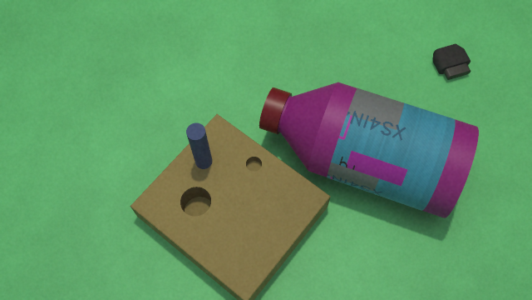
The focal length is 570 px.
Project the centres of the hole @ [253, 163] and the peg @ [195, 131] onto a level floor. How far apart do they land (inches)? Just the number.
1.3
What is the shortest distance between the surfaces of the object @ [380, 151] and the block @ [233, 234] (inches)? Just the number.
0.2
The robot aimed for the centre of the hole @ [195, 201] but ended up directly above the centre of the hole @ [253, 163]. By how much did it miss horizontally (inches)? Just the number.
1.8
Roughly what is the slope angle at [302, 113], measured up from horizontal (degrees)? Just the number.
38
